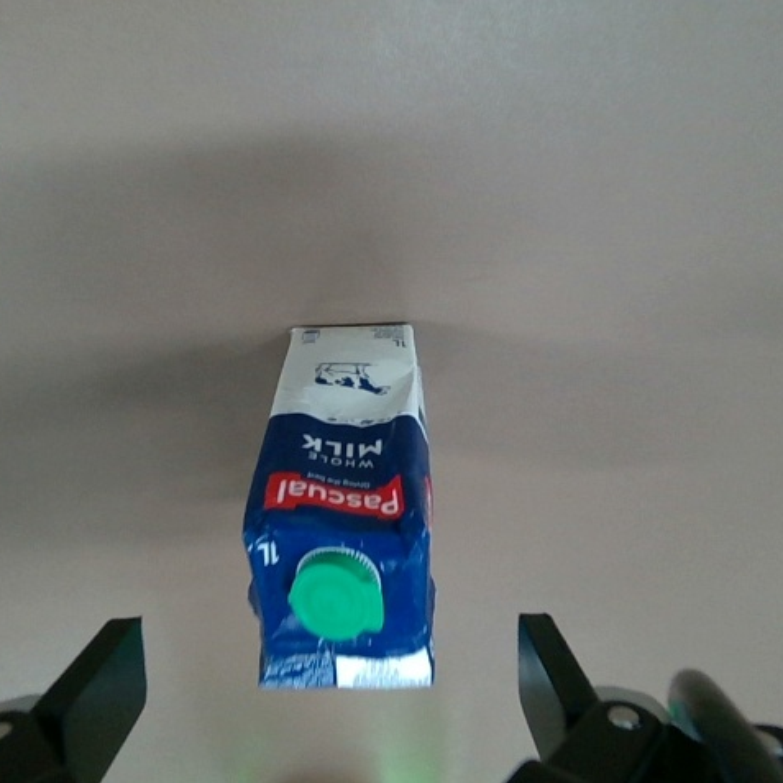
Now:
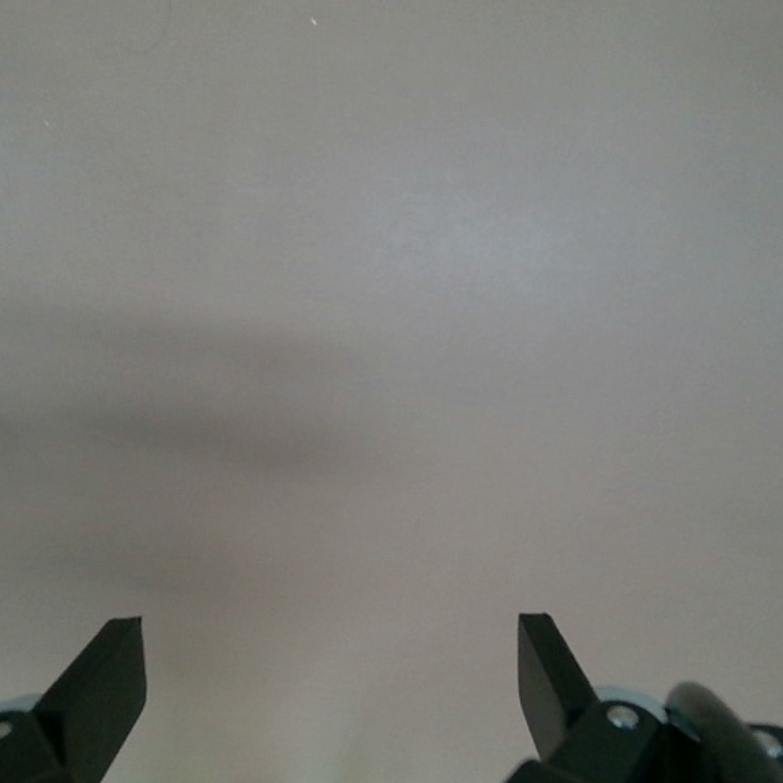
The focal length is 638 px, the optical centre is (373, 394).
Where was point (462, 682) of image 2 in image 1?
hidden
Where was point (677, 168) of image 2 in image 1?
out of view
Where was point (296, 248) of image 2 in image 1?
[155, 109]
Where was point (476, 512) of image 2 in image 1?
[520, 423]
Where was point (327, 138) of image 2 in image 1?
out of view
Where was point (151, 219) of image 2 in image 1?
out of view
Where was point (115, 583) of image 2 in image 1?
[94, 596]
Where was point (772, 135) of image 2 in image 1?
out of view
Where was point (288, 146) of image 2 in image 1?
out of view
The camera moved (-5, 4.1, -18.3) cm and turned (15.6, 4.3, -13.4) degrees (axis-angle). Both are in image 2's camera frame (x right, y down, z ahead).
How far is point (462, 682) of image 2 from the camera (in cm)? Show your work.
In image 1: hidden, so can't triangulate
Depth ≈ 62.2 cm
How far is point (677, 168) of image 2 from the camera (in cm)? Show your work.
In image 1: out of view, so can't triangulate
Depth ≈ 53.9 cm
